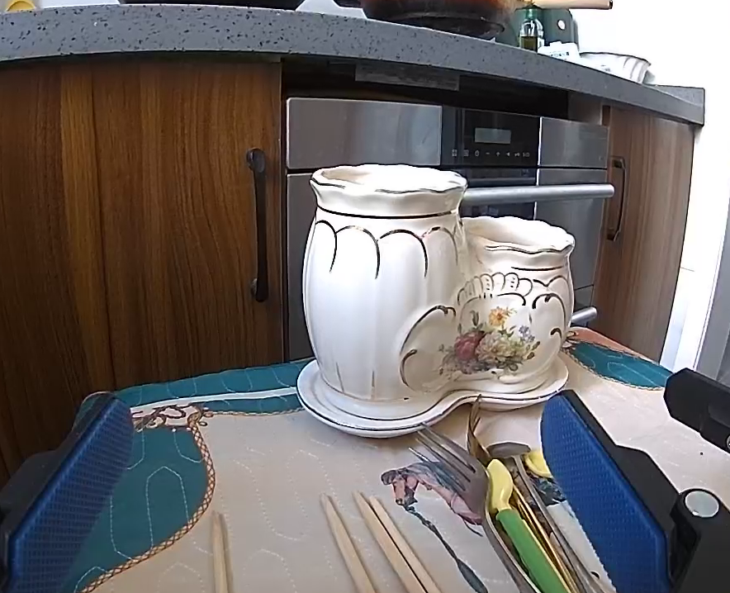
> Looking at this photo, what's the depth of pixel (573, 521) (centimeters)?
roughly 23.0 cm
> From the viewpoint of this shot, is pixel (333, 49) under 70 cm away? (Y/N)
Y
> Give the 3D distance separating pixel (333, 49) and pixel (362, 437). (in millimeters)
roughly 361 mm
